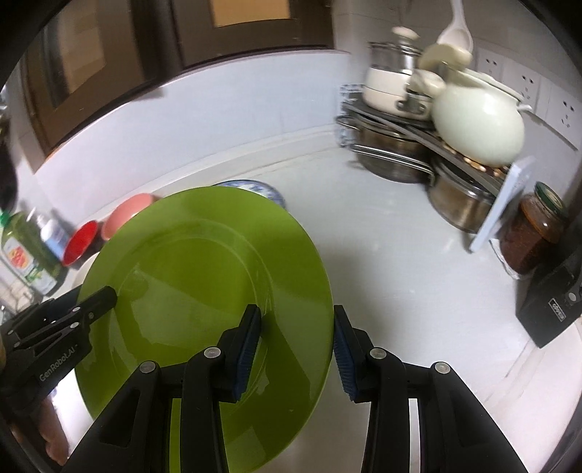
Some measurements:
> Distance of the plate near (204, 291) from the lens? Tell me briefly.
The depth at the plate near (204, 291) is 0.142 m.
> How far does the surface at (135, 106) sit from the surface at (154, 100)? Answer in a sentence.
Measured in 3D, the distance from the surface at (154, 100) to the surface at (135, 106) is 0.036 m.
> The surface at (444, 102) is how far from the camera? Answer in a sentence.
The picture puts the surface at (444, 102) at a depth of 0.179 m.
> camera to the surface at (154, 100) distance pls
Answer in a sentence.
Along the camera's viewing axis, the surface at (154, 100) is 0.257 m out.
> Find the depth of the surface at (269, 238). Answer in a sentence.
The camera is separated from the surface at (269, 238) by 0.132 m.
